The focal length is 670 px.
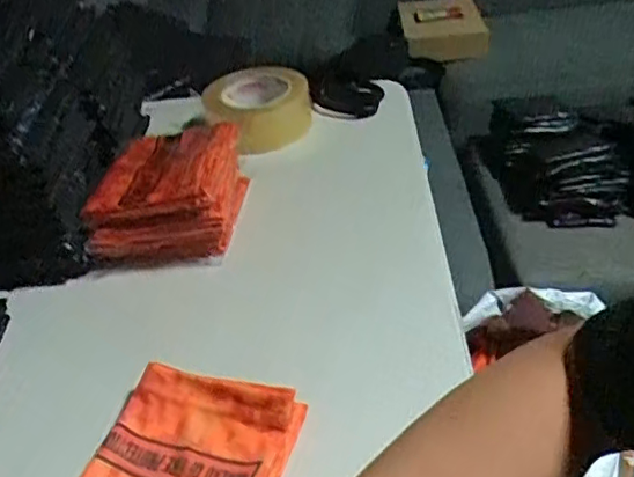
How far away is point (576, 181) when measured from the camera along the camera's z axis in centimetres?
129.5

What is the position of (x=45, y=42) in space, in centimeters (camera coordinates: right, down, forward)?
(-23.0, -16.6, 56.6)

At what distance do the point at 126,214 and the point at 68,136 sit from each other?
92 mm

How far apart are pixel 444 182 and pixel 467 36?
30.56 inches

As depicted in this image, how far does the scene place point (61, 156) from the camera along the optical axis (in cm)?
57.7

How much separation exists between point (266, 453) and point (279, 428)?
0.061 feet

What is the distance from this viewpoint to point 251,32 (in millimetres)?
1767

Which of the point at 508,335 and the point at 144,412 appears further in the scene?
the point at 508,335

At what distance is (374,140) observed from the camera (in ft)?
2.550

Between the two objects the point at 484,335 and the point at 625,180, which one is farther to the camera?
the point at 625,180

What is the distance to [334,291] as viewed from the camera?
740 mm

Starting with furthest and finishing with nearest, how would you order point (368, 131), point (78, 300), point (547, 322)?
point (547, 322)
point (368, 131)
point (78, 300)

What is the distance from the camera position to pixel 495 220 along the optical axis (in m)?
1.335

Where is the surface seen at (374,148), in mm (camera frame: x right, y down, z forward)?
(67, -105, 778)

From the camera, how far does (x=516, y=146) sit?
1.573 meters

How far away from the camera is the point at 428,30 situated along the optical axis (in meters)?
1.775

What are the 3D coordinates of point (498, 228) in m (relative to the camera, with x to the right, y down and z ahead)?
(0.360, -0.020, 1.328)

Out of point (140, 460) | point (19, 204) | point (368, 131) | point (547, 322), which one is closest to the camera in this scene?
point (140, 460)

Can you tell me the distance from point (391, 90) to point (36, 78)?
1.367ft

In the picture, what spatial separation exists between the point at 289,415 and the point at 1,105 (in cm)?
31.3

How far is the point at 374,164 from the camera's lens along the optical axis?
773mm

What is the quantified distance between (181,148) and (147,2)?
1.009m

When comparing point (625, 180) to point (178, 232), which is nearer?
point (178, 232)
